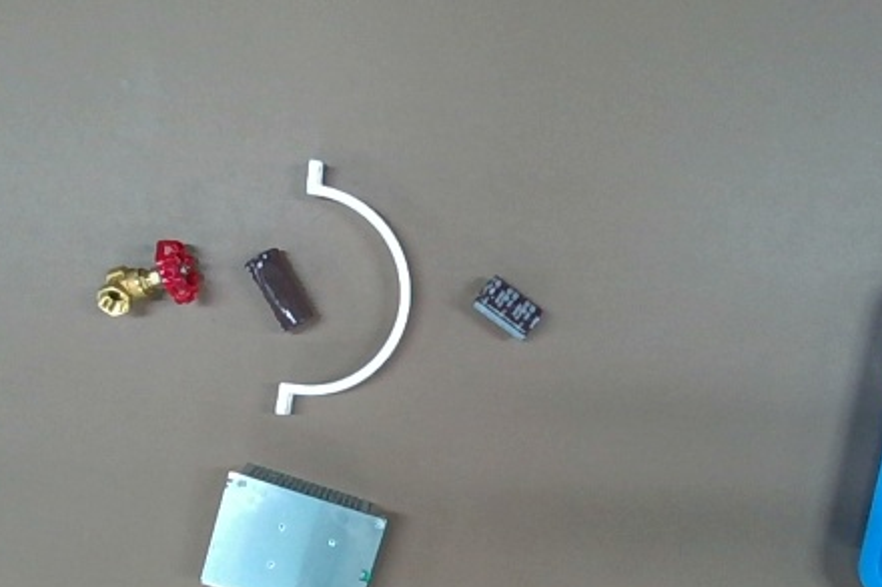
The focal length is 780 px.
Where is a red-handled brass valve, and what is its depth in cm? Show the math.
Pixel: (173, 271)
Edges: (105, 284), (198, 267)
Span in the image = √((198 - 105)² + (284 - 267)²) = 95 px
True span ≈ 7.4 cm
Depth = focal length · true span / span in the image = 780 · 7.4 / 95 = 60.8 cm
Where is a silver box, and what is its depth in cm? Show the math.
Pixel: (293, 545)
Edges: (216, 520), (371, 569)
Span in the image = √((371 - 216)² + (569 - 520)²) = 163 px
True span ≈ 13.0 cm
Depth = focal length · true span / span in the image = 780 · 13.0 / 163 = 62.2 cm
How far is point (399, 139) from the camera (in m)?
0.60
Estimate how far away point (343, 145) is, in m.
0.60
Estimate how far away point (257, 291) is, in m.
0.63
